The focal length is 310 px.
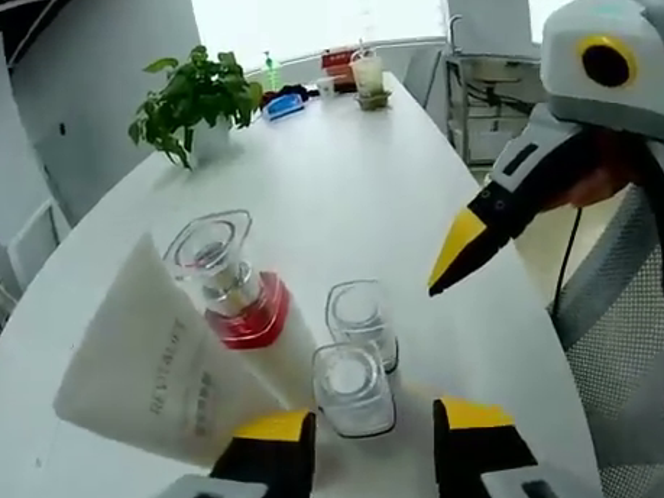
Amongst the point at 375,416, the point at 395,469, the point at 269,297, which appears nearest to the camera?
the point at 375,416

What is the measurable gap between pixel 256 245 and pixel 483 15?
7.527 ft

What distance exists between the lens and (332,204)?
44.4 centimetres

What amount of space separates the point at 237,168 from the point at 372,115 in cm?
39.4

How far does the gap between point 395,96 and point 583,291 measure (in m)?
0.935

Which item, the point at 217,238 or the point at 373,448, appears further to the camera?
the point at 373,448

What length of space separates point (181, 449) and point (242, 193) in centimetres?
52.6

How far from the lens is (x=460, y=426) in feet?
0.261

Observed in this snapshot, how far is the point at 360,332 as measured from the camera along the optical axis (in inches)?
4.92

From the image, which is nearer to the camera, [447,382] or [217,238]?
[217,238]

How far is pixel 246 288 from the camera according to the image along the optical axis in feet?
0.411

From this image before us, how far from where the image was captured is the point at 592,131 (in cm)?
11.2

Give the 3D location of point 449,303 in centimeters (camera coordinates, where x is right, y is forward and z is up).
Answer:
(10.8, 26.5, -5.0)

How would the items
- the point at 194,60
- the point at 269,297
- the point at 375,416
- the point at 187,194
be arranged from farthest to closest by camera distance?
the point at 194,60 → the point at 187,194 → the point at 269,297 → the point at 375,416

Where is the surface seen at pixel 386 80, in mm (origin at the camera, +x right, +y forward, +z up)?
(238, 1246, 785)

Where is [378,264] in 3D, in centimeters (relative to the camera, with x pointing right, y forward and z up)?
(5.0, 32.6, -1.6)

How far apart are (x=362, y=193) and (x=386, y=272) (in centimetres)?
17.5

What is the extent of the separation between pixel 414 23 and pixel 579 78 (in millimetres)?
2271

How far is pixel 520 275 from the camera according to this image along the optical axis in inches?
10.42

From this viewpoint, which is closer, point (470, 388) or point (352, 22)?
point (470, 388)

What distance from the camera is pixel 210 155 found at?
797 mm

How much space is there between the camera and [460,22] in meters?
1.557

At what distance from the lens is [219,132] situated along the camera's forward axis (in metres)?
0.773
